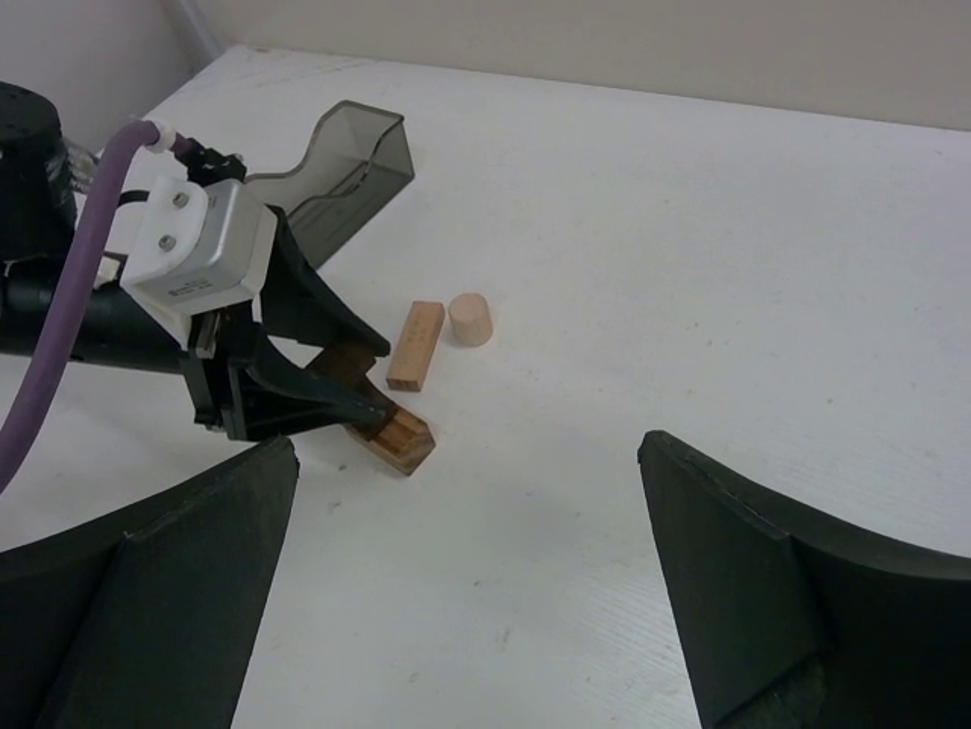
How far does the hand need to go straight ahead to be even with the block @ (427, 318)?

24.3 cm.

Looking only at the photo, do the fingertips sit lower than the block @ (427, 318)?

Yes.

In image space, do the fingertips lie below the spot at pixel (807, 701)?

No.

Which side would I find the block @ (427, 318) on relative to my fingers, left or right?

Left.

